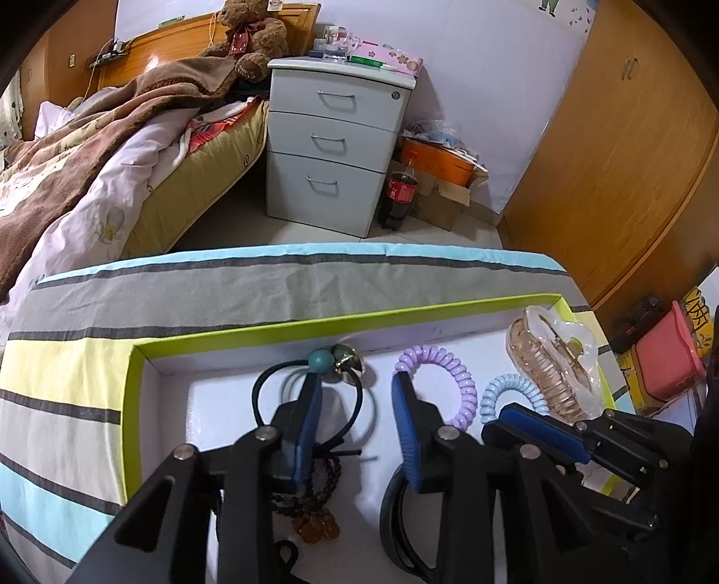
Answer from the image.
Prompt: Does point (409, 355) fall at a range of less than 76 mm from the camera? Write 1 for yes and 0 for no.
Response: 0

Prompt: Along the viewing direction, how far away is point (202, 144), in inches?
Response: Around 20.1 in

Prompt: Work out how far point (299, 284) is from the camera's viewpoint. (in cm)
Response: Around 17.1 cm

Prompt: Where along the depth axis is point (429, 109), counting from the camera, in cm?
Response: Around 91.4 cm

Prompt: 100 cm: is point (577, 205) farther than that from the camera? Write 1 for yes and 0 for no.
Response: 0

